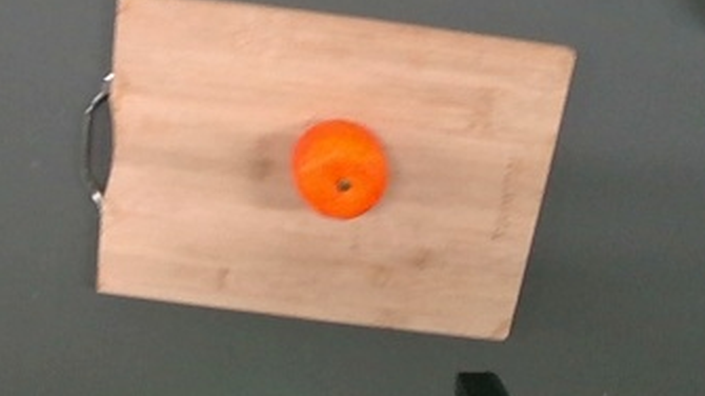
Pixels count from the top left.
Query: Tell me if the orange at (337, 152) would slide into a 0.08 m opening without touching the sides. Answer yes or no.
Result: yes
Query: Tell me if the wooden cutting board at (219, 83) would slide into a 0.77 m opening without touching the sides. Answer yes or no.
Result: yes
